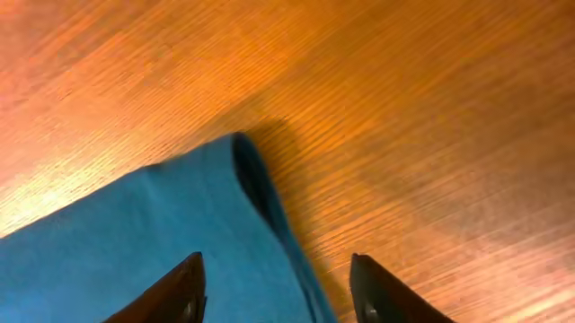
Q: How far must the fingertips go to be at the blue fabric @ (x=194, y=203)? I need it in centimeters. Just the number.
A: 8.4
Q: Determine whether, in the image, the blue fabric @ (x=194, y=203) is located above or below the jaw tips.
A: above
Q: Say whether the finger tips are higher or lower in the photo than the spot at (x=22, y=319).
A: higher
